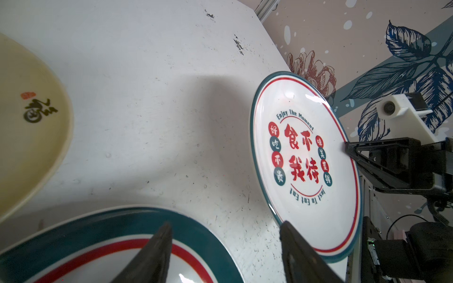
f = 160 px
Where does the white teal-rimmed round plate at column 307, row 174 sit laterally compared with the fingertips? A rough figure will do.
4 inches to the right to line up with the white teal-rimmed round plate at column 307, row 174.
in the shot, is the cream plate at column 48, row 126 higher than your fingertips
Yes.
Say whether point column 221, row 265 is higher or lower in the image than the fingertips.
In the image, point column 221, row 265 appears lower than the fingertips.
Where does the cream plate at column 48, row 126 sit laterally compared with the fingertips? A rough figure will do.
5 inches to the left to line up with the cream plate at column 48, row 126.
